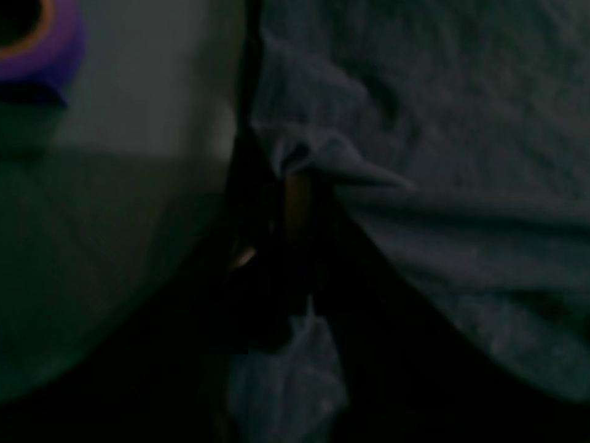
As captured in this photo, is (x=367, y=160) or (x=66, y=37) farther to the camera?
(x=367, y=160)

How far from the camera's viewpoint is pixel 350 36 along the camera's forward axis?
0.158 meters

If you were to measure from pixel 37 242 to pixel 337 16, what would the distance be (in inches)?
6.16

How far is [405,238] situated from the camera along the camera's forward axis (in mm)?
149

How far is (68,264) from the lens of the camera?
117 mm

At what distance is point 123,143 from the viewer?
0.413 feet

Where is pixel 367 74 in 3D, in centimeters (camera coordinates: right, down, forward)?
(3.4, -6.9, 15.7)

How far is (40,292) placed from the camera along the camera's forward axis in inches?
4.47

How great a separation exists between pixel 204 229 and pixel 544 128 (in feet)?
0.612

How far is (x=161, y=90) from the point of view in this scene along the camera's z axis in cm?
13.2

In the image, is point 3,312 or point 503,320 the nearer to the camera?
point 3,312

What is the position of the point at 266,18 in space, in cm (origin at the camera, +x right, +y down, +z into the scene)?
(-1.2, -8.9, 14.6)

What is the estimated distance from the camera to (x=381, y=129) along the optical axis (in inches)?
6.08

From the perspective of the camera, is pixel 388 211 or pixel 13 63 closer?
pixel 13 63

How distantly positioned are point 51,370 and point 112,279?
0.036 metres

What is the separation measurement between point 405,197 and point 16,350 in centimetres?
15.8

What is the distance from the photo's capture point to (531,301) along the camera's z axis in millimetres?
165

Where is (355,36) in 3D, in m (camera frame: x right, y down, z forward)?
(0.029, -0.088, 0.159)

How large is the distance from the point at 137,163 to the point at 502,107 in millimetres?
180

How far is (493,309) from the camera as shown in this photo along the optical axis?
0.159 m

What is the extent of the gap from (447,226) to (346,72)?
0.282 feet
